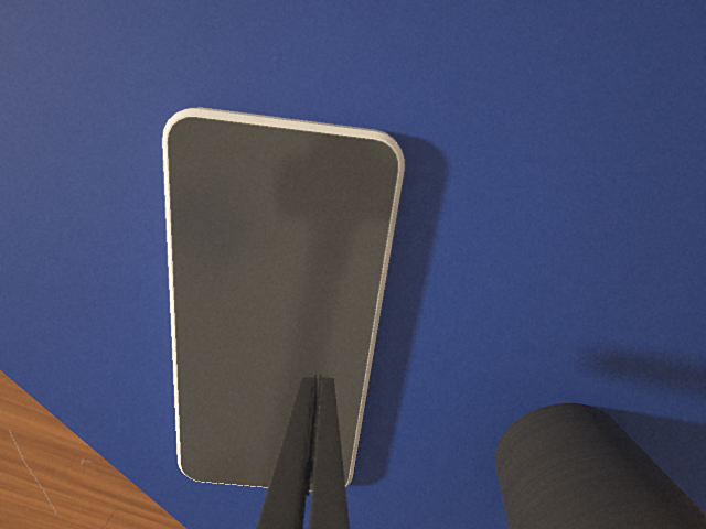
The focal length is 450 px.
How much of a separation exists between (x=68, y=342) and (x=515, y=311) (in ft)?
0.551

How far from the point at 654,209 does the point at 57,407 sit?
235 millimetres

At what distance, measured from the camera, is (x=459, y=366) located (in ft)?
0.574

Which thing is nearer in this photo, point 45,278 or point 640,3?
point 640,3

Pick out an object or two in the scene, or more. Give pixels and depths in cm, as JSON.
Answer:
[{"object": "phone", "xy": [271, 279], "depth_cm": 15.1}]

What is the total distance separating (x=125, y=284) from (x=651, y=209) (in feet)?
0.599

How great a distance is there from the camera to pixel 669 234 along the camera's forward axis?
15.3 cm

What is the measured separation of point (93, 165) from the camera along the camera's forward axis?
0.472 ft

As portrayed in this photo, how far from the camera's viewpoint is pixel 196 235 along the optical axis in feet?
0.475

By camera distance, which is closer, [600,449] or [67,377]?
[600,449]

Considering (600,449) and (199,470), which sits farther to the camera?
(199,470)

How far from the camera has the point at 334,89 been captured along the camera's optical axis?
0.135 meters

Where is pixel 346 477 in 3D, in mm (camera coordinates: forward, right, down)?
(188, -3, 89)

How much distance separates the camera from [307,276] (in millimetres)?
150

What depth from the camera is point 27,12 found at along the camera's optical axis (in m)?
0.127

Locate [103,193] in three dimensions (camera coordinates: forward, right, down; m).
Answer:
(0.148, -0.082, -0.023)

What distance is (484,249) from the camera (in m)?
0.155

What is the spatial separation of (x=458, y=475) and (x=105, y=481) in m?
0.158
